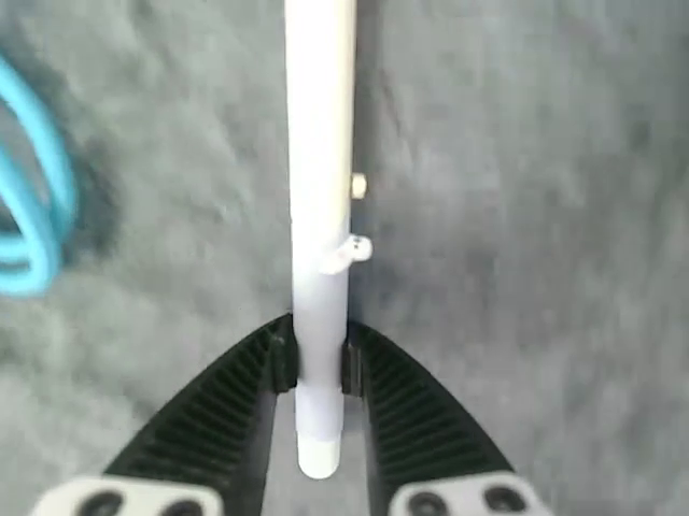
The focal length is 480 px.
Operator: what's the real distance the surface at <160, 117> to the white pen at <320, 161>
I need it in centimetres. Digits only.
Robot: 3.8
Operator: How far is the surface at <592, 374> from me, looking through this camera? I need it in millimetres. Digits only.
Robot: 132
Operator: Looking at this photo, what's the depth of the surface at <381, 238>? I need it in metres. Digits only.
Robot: 0.116
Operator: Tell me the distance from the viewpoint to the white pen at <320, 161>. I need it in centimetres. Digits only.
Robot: 9.6
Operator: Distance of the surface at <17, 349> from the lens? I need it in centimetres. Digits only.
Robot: 13.3
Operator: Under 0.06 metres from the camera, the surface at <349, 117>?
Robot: nope
